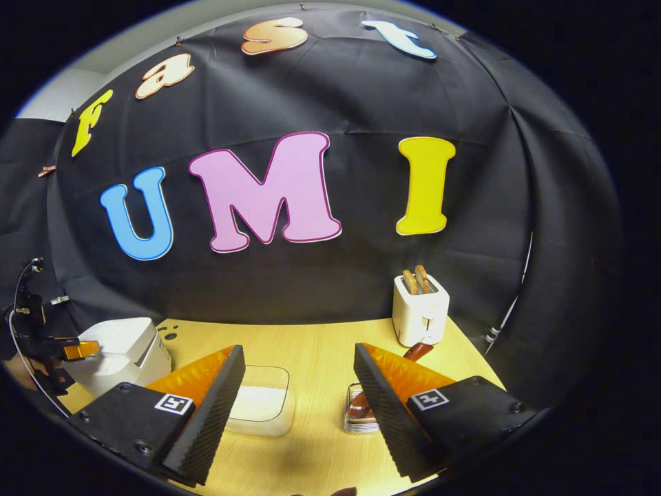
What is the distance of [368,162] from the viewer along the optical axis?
50.4cm

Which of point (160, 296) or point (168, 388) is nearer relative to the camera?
point (168, 388)

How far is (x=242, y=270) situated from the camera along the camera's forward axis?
1.971 ft

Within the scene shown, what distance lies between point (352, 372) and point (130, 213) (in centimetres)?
83.0

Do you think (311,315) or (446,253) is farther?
(311,315)

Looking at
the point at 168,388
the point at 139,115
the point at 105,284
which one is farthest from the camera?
the point at 105,284

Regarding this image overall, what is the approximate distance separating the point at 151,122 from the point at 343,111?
55.6 cm

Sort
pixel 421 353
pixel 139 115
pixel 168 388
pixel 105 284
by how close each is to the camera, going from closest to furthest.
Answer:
pixel 168 388, pixel 421 353, pixel 139 115, pixel 105 284

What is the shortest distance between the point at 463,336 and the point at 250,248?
0.700 m

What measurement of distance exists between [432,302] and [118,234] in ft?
3.163

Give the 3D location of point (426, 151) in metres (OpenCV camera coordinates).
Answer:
(0.261, -0.280, 0.486)

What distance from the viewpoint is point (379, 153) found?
1.625ft

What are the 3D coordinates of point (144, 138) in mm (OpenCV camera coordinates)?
(-519, -383, 398)

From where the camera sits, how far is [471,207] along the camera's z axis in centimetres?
55.1

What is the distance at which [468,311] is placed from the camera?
0.650 meters

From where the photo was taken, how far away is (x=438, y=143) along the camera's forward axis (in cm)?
47.6

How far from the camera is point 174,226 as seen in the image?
519mm

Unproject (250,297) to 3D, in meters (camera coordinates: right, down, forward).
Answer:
(-0.252, 0.182, 0.652)

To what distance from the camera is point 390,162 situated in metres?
0.504

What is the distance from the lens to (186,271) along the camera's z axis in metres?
0.589

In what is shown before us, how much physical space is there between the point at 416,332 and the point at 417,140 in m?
0.546

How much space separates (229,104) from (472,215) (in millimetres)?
754

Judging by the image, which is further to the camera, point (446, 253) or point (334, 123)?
point (446, 253)
